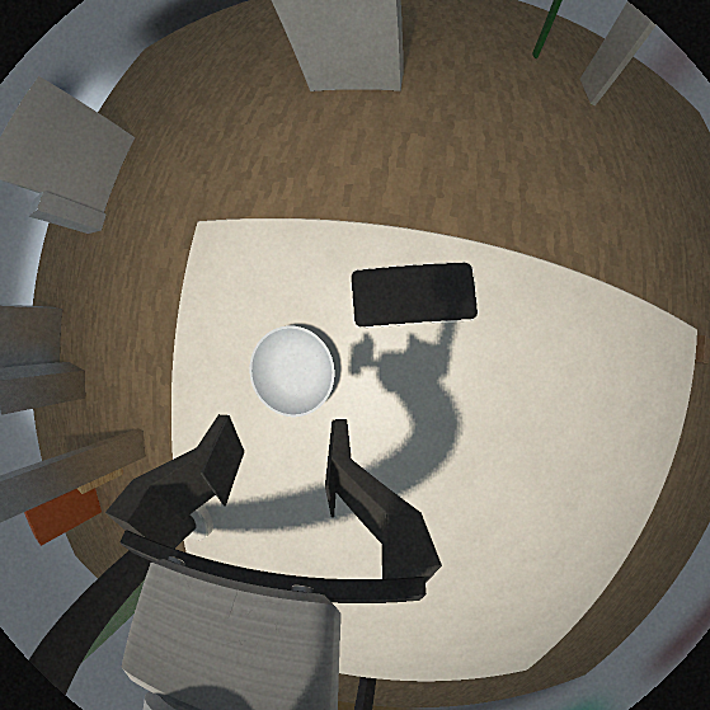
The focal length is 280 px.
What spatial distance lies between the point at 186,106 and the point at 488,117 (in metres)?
2.372

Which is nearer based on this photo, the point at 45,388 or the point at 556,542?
the point at 556,542

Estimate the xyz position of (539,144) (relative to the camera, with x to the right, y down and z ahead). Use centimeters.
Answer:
(109.7, -125.9, 105.9)

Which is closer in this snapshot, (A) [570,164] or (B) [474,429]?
(B) [474,429]

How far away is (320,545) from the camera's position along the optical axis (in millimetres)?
339

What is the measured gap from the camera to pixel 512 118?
3.505ft

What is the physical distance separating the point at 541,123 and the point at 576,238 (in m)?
0.835

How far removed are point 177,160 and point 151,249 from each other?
716mm

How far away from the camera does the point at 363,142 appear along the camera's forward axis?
3.975ft

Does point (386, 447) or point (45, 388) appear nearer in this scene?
point (386, 447)

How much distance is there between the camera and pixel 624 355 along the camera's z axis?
0.867ft

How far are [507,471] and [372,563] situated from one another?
23.3cm

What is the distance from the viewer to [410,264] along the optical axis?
0.297 m

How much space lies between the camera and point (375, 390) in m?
0.317

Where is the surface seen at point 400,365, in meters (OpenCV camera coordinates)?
(0.052, 0.011, 0.312)

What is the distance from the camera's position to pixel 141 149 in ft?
4.767

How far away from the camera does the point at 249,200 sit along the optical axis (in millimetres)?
1316
